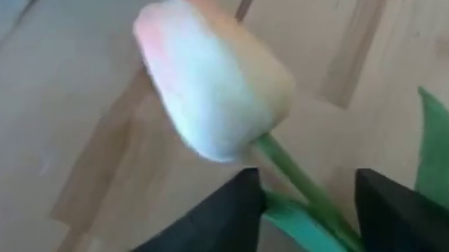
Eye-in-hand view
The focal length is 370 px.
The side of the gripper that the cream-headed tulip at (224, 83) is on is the left.
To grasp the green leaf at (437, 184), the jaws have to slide right.
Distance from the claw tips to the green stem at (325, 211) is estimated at 1.4 centimeters.
